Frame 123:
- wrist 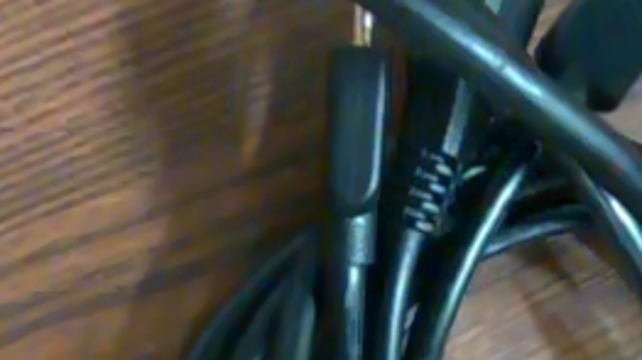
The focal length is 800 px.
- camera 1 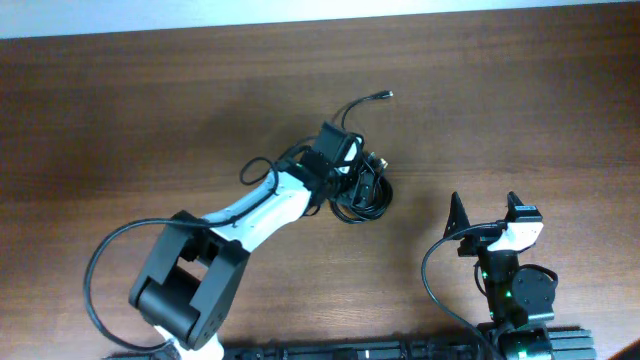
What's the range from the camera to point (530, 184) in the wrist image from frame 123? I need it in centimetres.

about 12.0 centimetres

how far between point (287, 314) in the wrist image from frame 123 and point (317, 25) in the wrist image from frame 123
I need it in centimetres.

about 4.8 centimetres

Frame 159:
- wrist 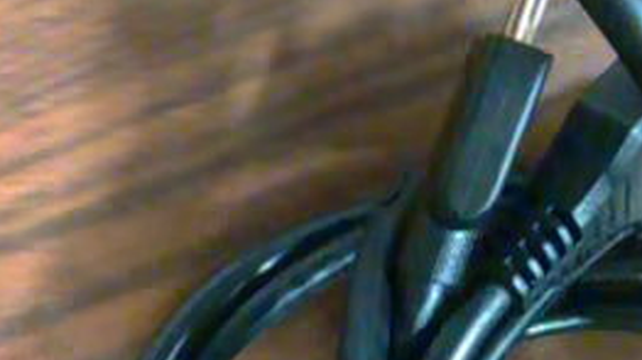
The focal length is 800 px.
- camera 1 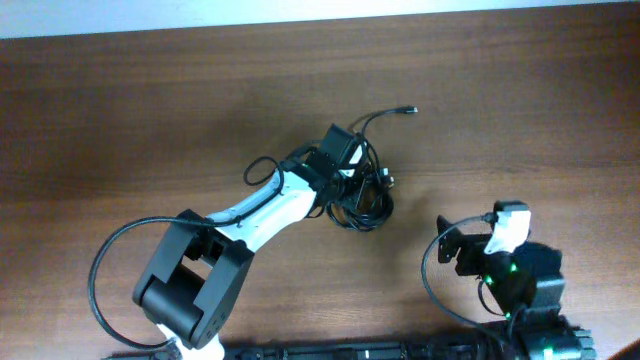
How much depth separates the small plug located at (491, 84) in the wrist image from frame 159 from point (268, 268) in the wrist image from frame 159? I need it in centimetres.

about 2.7 centimetres

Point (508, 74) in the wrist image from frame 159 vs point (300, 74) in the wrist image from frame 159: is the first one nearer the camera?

yes

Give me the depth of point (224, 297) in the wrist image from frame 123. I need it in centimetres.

about 12.6 centimetres

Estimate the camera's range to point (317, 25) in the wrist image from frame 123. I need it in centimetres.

about 13.2 centimetres

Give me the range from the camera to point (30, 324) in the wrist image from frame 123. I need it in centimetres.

about 12.2 centimetres

